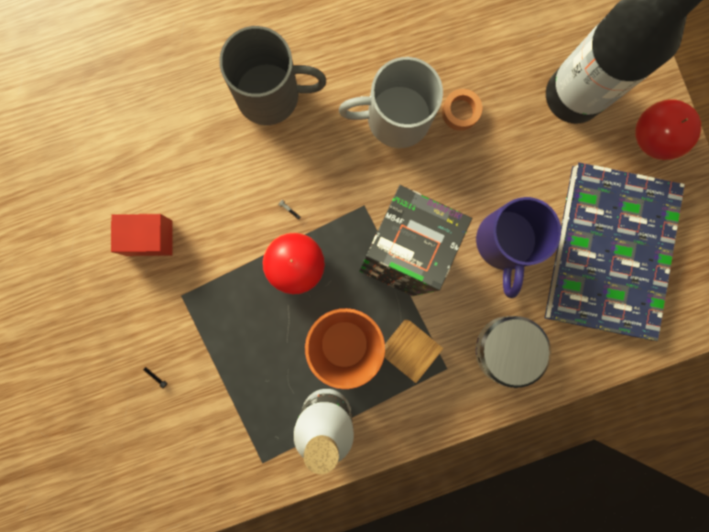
Operator: Check whether the distance from the camera to the surface at 664,108 is below 340 millimeters. Answer yes or no.
Robot: No
Operator: Which is closer: the bottle at 324,430, the surface at 343,331?
Robot: The bottle at 324,430
Operator: Could you work out the distance between the cup at 344,348 and the bottle at 324,430? Roughly is fine.
Robot: Around 202 millimeters
Operator: Looking at this photo, what's the depth of the can at 513,352? Roughly is fine.
Robot: Around 757 millimeters
Operator: Not the pixel distance, the real one: how far is the surface at 645,324 from the can at 513,352? Roughly is fine.
Robot: Around 168 millimeters
Operator: Can you tell how far the mug at 263,70 is from the camera? Roughly is fine.
Robot: Around 806 millimeters
Operator: Which object lies further away from the lens, the surface at 563,44 or the surface at 598,61?
Robot: The surface at 563,44
Operator: camera to the cup at 344,348 distance pls
Roughly is fine.
Robot: Around 783 millimeters
